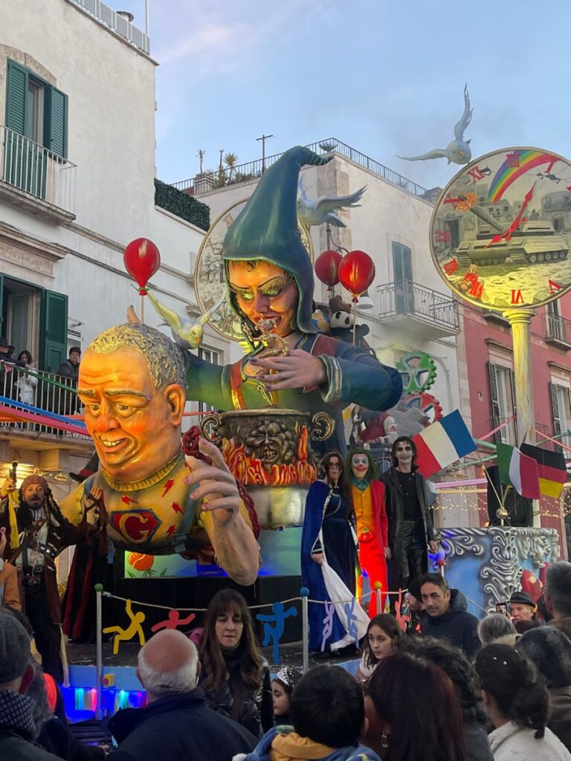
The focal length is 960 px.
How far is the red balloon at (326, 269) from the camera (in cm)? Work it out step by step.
Edges: (328, 250), (328, 288)
Physical size: about 39.0 cm
Size in the image = 288 - 250 = 38 px
Distance from the camera = focal length * physical size / size in the image = 960 * 39.0 / 38 = 985.3 cm
